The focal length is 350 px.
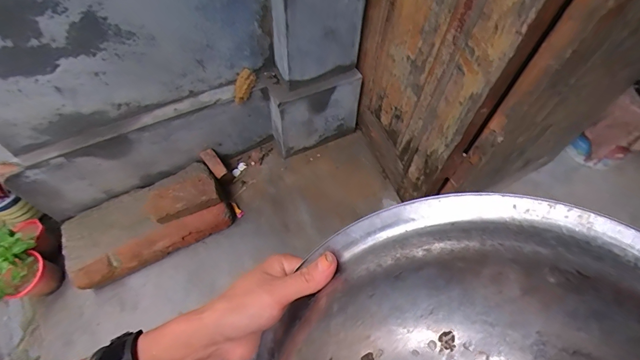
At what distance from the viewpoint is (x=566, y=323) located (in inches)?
6.24

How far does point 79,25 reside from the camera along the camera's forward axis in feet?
2.92

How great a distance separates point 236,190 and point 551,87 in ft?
3.64

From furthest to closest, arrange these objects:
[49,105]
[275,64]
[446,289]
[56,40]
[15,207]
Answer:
[15,207], [275,64], [49,105], [56,40], [446,289]

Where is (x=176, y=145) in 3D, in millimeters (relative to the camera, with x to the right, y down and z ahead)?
(-532, -127, 1311)

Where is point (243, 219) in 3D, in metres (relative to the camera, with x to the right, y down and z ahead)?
(-0.310, 0.158, 1.427)

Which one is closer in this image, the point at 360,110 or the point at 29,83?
the point at 29,83

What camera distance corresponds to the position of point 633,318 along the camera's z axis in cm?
16.1

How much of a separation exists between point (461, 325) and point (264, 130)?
4.435 feet

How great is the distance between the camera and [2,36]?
0.84 meters

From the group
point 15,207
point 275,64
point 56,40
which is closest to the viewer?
point 56,40

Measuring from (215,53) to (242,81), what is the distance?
0.12m

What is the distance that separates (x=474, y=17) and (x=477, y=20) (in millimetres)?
18

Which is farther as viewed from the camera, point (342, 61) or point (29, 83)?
point (342, 61)

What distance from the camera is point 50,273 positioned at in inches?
54.32

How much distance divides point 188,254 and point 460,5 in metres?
1.26

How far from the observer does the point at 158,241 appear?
1.29 metres

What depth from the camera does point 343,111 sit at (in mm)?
1399

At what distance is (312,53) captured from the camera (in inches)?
45.48

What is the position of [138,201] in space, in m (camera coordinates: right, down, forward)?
(-0.674, 0.081, 1.312)

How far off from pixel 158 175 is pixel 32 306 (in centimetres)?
68.6

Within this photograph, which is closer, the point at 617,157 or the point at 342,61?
the point at 342,61

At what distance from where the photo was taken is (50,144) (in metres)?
1.12
